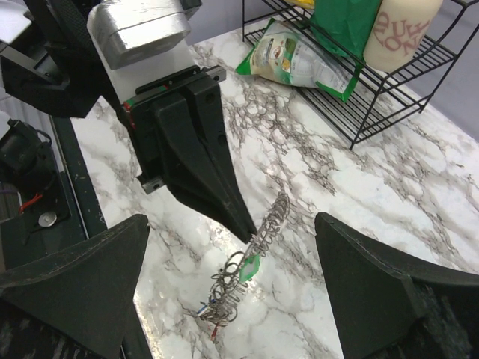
* **left or right the soap bottle at column 403, row 20:** right
* **fingertips to the soap bottle at column 403, row 20 along approach axis:** 361 millimetres
